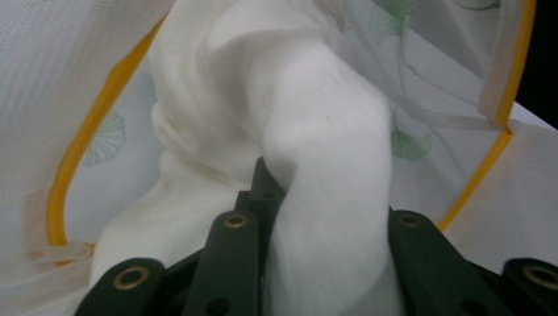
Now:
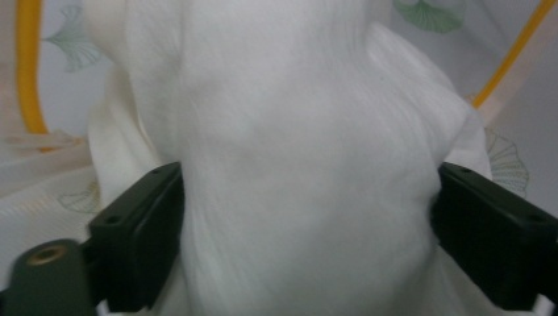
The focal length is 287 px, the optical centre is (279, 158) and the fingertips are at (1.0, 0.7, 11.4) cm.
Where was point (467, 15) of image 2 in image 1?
[432, 146]
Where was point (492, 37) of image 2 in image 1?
[451, 168]
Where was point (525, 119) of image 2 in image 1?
[476, 246]
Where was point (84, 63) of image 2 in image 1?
[101, 158]
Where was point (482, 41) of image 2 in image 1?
[443, 171]
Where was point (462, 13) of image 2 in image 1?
[428, 144]
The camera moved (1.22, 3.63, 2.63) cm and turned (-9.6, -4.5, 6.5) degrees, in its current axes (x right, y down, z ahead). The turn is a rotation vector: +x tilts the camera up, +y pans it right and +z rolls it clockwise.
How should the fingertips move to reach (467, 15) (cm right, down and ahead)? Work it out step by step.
Same point in image 1: (432, 146)
Lens distortion: small
With the camera's turn undone = (432, 146) rotated by (9.6, 4.5, -6.5) degrees = (462, 75)
Disparity in y = 75 - 15 = 60 px
Pixels from centre = 75 - 158 = -83 px
Depth = (focal length * move down - pixels from centre * move ahead) / disparity = (287 * 3.63 - (-83) * 2.63) / 60 = (1041.81 - (-218.29)) / 60 = 1260.1 / 60 = 21.0 cm
Right of the camera ~ 14.0 cm
Down from the camera ~ -10.6 cm
From the fingertips = (right, down, depth) - fingertips = (14.0, -10.6, 21.0) - (1.0, 0.7, 11.4) = (13.0, -11.3, 9.6) cm
Between the fingers? no
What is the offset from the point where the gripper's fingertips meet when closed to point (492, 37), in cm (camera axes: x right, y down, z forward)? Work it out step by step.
Same point in image 1: (451, 168)
Lens distortion: small
With the camera's turn undone = (451, 168) rotated by (9.6, 4.5, -6.5) degrees = (483, 97)
Disparity in y = 97 - 37 = 60 px
Pixels from centre = 97 - 158 = -61 px
Depth = (focal length * move down - pixels from centre * move ahead) / disparity = (287 * 3.63 - (-61) * 2.63) / 60 = (1041.81 - (-160.43)) / 60 = 1202.24 / 60 = 20.0 cm
Right of the camera ~ 15.1 cm
Down from the camera ~ -8.5 cm
From the fingertips = (right, down, depth) - fingertips = (15.1, -8.5, 20.0) - (1.0, 0.7, 11.4) = (14.1, -9.2, 8.6) cm
Between the fingers? no
